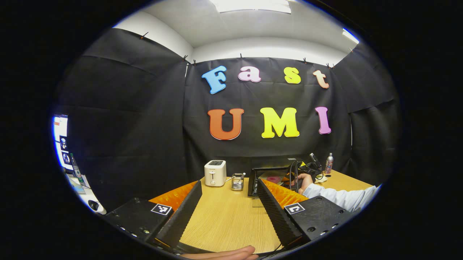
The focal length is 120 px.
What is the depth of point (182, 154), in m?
0.896
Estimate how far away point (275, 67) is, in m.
0.951
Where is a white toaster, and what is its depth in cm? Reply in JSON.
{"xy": [214, 167], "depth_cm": 62.9}
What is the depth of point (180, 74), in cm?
88.0
